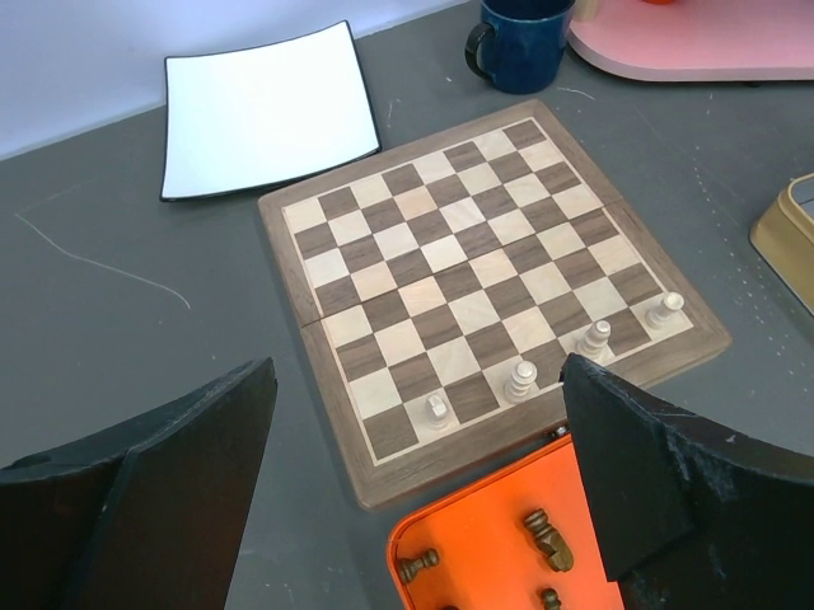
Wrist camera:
What is the distance that the fingertips are from the board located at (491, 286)? Measure in m. Format: JSON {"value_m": 0.250}
How far left/right must the TCP travel to sit in line with the orange tray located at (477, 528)? Measure in m. Format: JSON Use signs: + is right. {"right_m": 0.042}
what's the forward distance to the orange tray from the fingertips along the approach axis
Measure in m. Format: JSON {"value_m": 0.018}
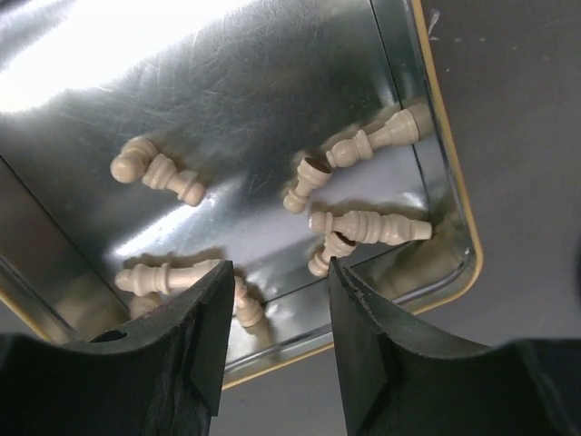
What is the distance that the fingertips are from the metal tin located at (254, 91)? Measure in m. Format: JSON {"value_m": 0.082}
